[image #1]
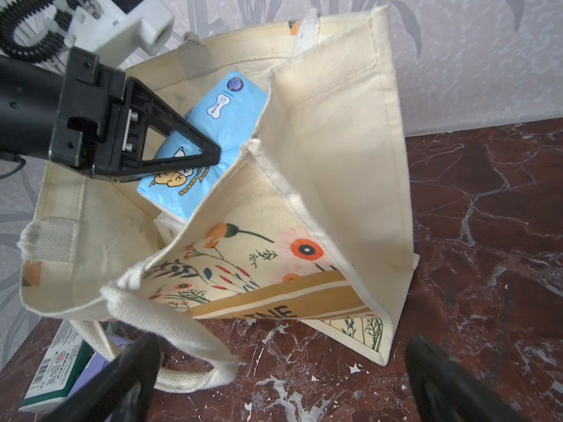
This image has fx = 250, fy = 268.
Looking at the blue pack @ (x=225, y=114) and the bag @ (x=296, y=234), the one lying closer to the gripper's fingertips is the bag.
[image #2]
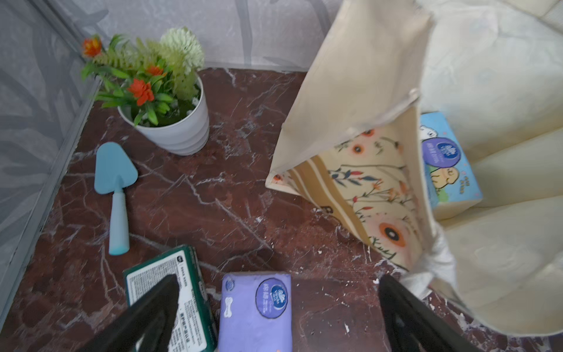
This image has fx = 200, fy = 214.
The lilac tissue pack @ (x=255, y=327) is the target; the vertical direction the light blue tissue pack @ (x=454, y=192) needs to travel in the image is down.
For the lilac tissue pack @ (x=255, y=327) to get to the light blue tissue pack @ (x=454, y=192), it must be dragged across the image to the right.
